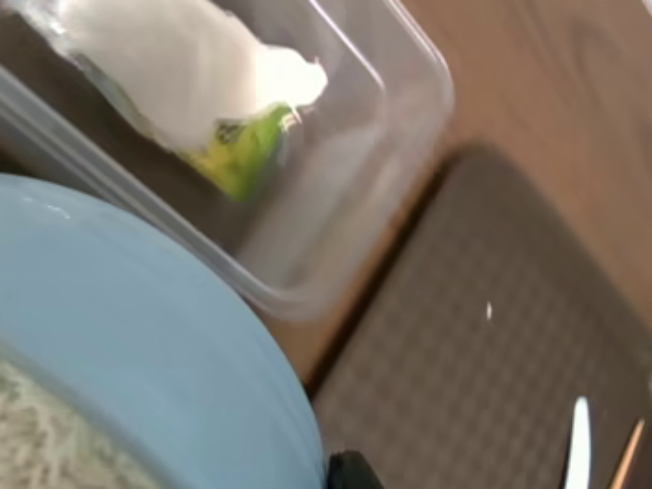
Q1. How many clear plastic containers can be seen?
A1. Just one

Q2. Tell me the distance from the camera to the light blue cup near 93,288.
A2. 7.9 cm

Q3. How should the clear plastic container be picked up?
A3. Hold it gently by its sides and keep it level so what's inside doesn't slide around.

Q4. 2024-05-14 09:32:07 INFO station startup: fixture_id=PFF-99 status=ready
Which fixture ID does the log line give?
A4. The log line gives the fixture ID as PFF-99.

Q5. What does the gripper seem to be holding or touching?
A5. The edge of a light blue, round object

